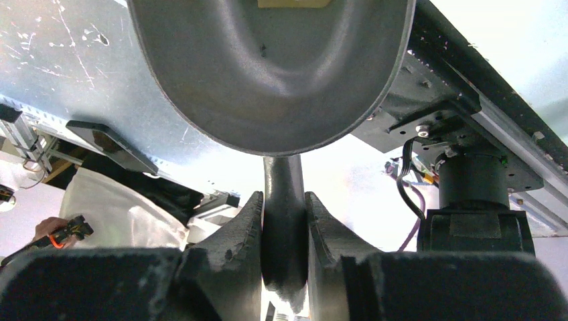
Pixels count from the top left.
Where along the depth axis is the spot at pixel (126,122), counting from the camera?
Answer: 43.9 centimeters
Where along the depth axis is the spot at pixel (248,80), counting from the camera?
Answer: 11.7 centimeters
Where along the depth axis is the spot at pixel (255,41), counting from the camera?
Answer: 11.7 centimeters
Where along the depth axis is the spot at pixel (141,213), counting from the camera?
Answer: 84.0 centimeters
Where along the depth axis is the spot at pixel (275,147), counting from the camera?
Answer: 10.2 centimeters
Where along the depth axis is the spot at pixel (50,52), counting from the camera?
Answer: 32.1 centimeters
